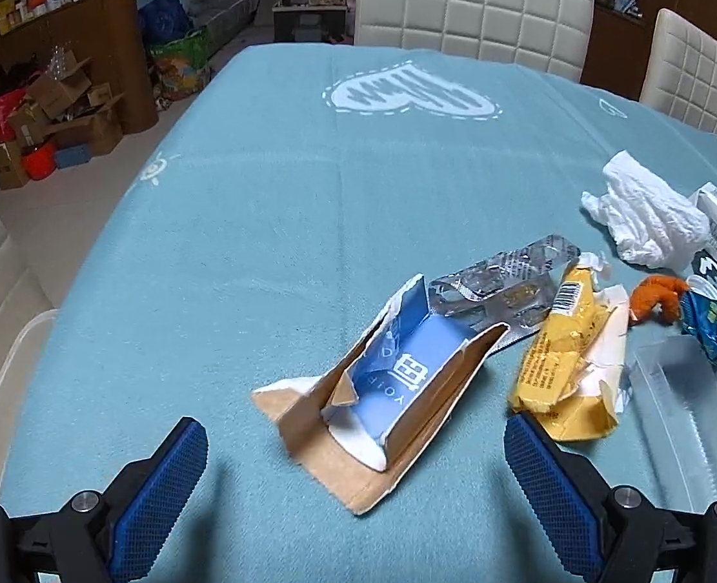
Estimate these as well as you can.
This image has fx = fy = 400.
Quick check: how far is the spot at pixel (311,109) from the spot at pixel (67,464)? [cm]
About 30.0 cm.
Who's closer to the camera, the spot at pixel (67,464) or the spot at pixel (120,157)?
The spot at pixel (67,464).
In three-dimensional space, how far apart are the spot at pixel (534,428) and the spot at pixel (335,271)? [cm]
About 11.9 cm.
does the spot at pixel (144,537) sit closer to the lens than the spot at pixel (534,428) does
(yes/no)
Yes.
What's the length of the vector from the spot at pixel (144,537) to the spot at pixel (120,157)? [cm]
About 211.1 cm.
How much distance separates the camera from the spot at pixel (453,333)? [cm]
About 15.7 cm.
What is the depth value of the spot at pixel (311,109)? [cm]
About 30.5 cm.
